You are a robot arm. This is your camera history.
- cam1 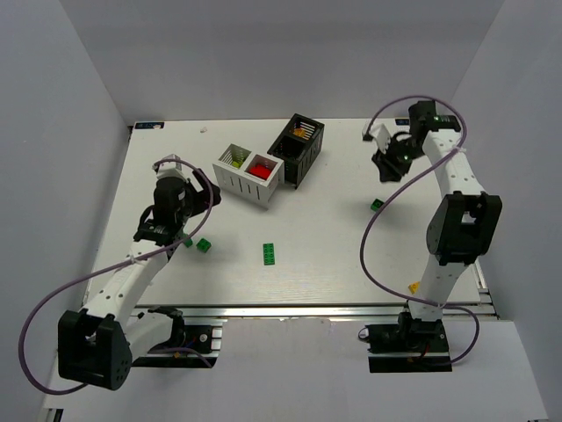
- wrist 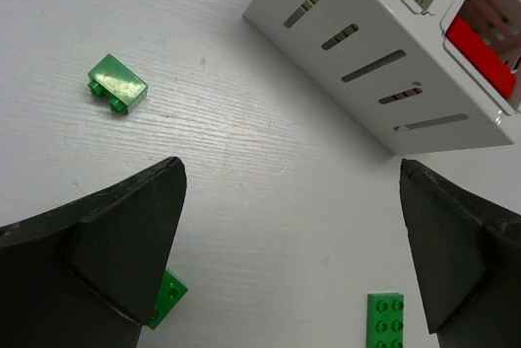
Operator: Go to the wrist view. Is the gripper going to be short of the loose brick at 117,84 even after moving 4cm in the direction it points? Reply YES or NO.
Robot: YES.
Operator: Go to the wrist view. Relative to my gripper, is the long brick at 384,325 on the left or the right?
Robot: Right.
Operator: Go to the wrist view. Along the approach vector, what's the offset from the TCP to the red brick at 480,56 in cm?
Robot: Approximately 11.6cm.
